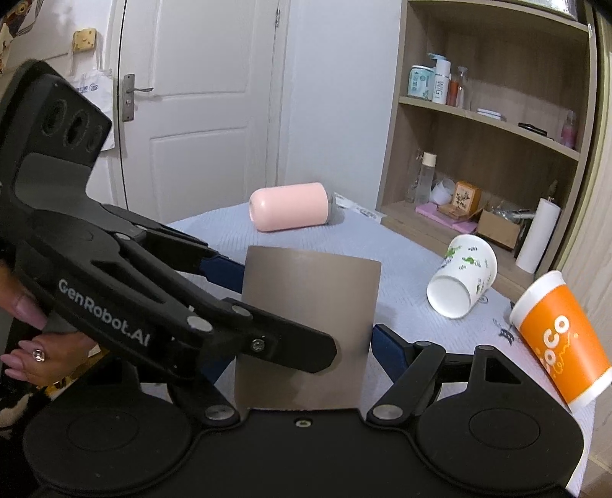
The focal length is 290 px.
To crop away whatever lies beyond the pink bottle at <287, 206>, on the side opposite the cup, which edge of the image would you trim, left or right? Left.
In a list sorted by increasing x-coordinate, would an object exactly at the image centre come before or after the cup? Before.
